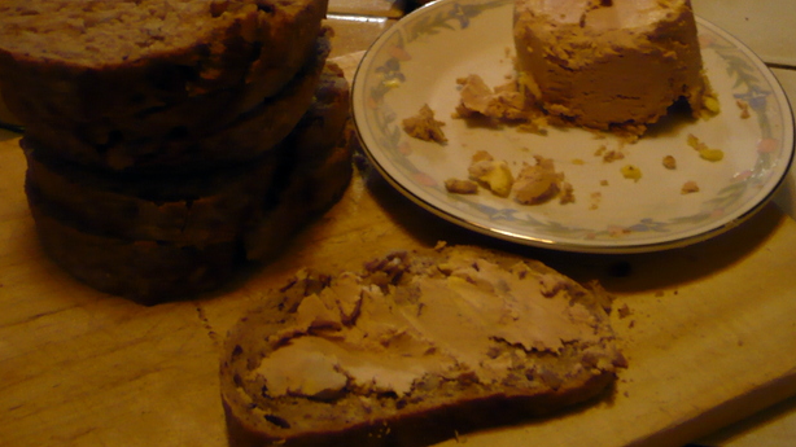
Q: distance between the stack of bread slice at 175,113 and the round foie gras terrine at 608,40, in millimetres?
Somewhere around 160 millimetres.
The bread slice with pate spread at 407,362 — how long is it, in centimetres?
close to 11.7 centimetres
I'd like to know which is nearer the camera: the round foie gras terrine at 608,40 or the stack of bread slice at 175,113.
The stack of bread slice, it seems.
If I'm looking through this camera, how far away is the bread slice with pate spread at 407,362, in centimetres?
I'd say 30.1 centimetres.
